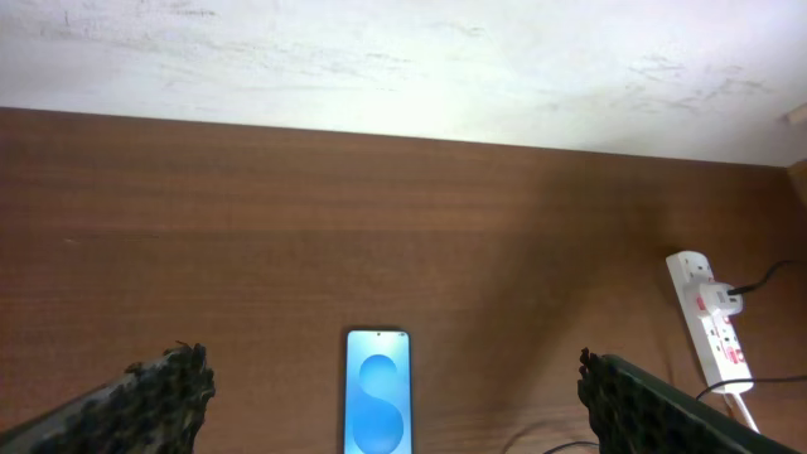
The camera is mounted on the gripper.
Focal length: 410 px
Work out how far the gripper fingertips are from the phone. Around 15.3 inches.
